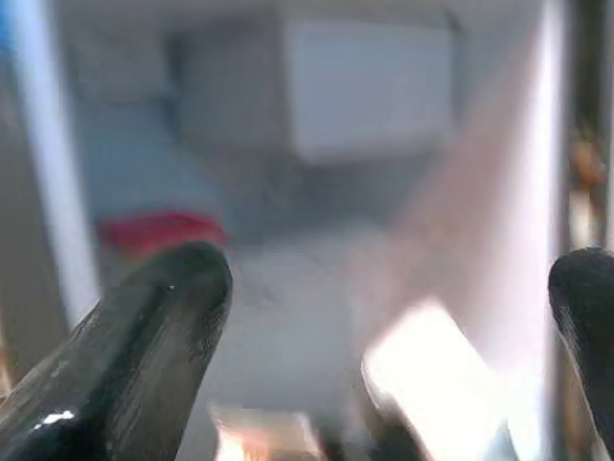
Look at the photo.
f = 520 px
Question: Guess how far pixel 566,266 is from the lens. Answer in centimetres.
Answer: 9.4 centimetres or so.

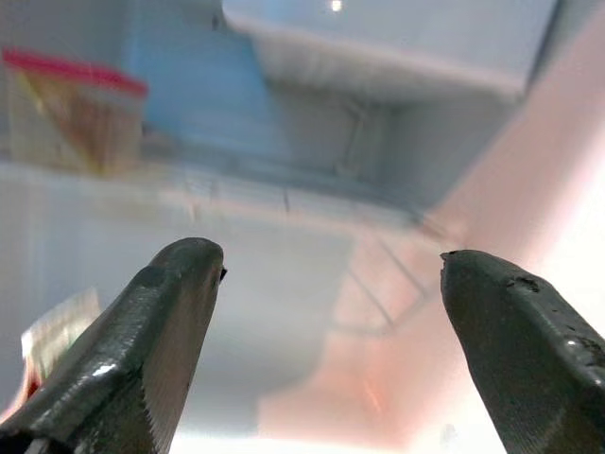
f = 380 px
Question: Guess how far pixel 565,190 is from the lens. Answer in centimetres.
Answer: 17.5 centimetres or so.

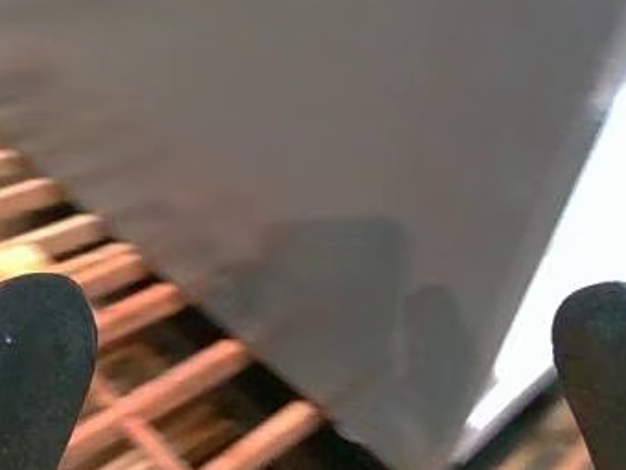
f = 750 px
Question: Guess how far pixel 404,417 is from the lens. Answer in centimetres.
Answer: 28.4 centimetres or so.

